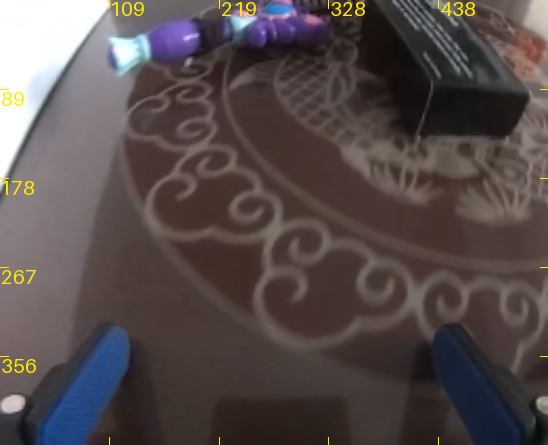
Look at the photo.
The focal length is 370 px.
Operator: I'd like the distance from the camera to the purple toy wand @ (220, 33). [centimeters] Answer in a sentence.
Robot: Relative to the camera, the purple toy wand @ (220, 33) sits at a depth of 18.9 cm.
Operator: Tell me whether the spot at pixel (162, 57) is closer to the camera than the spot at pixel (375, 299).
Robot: No
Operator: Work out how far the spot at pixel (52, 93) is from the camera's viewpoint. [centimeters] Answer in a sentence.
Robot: The depth of the spot at pixel (52, 93) is 20.3 cm.
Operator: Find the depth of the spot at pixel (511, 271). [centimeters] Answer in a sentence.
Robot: From the lens, the spot at pixel (511, 271) is about 13.1 cm away.
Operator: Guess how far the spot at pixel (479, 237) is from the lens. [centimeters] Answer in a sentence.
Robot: Seen from the camera, the spot at pixel (479, 237) lies at a depth of 14.0 cm.
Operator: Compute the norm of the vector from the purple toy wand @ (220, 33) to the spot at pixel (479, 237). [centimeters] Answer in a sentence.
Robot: The Euclidean distance from the purple toy wand @ (220, 33) to the spot at pixel (479, 237) measures 17.2 cm.
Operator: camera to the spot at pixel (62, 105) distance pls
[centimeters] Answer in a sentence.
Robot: The photo places the spot at pixel (62, 105) at a depth of 19.5 cm.
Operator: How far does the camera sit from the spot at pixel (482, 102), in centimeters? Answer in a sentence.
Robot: Relative to the camera, the spot at pixel (482, 102) sits at a depth of 14.7 cm.
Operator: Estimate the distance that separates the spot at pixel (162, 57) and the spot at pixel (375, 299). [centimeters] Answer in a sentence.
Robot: The spot at pixel (375, 299) lies at a distance from the spot at pixel (162, 57) of about 16.4 cm.
